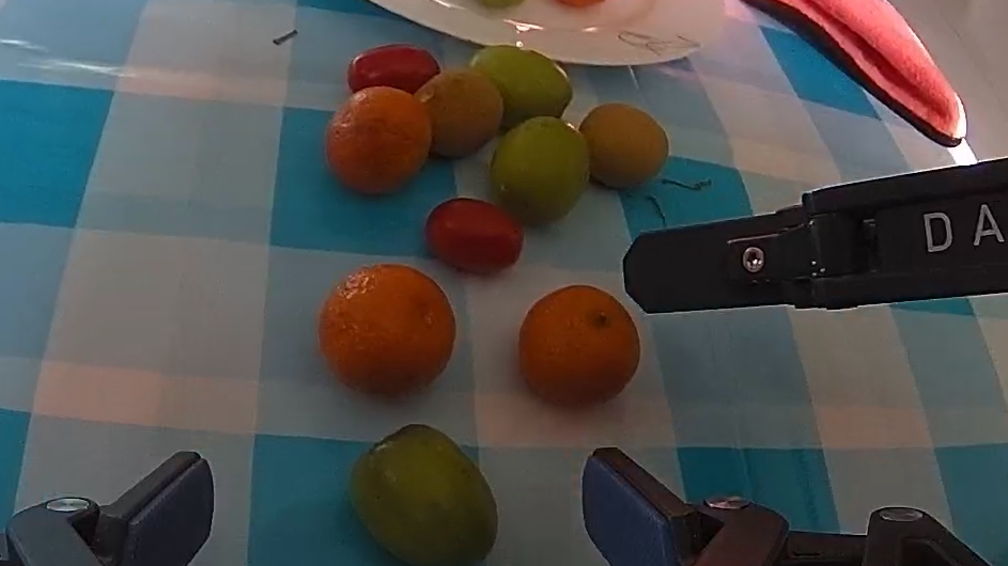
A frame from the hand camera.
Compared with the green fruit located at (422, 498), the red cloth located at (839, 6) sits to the right in the photo.
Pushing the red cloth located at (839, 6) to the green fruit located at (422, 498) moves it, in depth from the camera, closer
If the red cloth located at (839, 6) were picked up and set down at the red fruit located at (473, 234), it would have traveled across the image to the left.
